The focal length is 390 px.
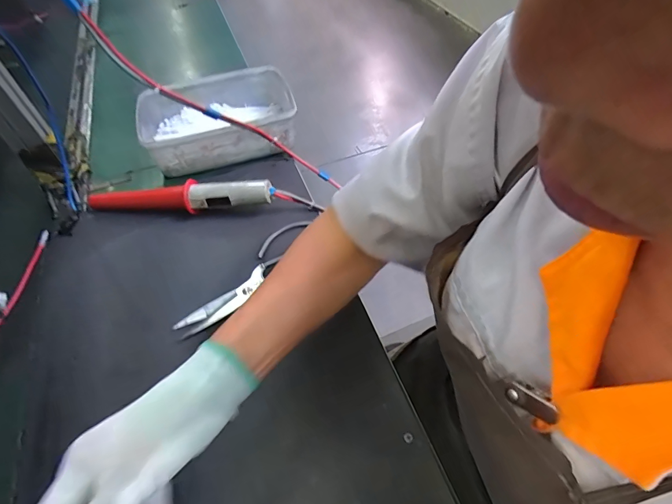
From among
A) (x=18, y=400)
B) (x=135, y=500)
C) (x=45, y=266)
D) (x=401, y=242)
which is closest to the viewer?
(x=135, y=500)

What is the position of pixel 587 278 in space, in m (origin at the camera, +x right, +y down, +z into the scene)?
(0.113, 0.012, 0.174)

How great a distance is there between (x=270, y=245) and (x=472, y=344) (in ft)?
0.974

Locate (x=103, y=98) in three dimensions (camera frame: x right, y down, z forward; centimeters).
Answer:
(-44.4, -29.4, 74.1)

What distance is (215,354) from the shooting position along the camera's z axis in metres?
0.270

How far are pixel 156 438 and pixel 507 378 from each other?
0.213 meters

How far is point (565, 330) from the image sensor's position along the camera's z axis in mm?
187

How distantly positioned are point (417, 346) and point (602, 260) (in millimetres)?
315

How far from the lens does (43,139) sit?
507mm

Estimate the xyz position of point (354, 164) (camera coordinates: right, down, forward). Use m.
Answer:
(0.084, -0.390, 1.725)

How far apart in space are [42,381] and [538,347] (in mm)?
439

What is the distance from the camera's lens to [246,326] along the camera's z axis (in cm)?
28.9

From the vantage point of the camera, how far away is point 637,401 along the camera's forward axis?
0.151 m

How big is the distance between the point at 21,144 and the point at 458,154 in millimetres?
551

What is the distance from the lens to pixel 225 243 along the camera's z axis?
484mm

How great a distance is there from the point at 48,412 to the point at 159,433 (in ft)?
0.673

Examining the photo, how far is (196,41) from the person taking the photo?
1071 mm

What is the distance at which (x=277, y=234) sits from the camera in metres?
0.492

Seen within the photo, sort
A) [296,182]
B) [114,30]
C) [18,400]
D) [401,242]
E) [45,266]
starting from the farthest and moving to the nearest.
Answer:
[114,30] > [296,182] > [45,266] > [18,400] > [401,242]

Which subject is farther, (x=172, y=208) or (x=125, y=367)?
(x=172, y=208)

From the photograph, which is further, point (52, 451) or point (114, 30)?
point (114, 30)

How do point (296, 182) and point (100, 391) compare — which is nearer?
point (100, 391)

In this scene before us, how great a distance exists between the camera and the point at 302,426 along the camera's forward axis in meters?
0.353
